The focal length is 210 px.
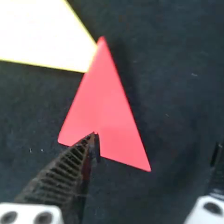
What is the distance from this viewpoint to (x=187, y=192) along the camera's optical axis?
17.7cm

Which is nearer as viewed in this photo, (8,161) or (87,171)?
(87,171)

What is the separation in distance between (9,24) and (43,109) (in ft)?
0.164

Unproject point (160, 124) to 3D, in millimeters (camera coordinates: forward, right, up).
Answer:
(149, 34, -9)

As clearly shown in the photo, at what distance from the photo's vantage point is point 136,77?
13.4cm

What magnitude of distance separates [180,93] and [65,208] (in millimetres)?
101

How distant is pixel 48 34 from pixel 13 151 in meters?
0.078

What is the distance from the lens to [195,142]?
0.159 m

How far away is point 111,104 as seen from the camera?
0.136m

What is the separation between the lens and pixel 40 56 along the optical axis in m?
0.121

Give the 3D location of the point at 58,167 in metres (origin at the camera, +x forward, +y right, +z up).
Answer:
(0.097, -0.024, -0.025)

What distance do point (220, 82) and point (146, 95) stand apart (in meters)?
0.052

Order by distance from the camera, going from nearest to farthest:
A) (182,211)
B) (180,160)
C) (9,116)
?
(9,116) → (180,160) → (182,211)

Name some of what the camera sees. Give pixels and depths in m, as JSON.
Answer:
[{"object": "red triangle", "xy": [104, 119], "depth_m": 0.139}, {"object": "yellow triangle", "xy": [26, 34], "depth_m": 0.116}]

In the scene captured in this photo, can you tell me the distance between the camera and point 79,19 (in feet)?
0.383

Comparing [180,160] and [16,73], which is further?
[180,160]

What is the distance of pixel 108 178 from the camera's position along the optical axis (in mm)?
159

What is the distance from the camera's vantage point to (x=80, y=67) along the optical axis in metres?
0.126
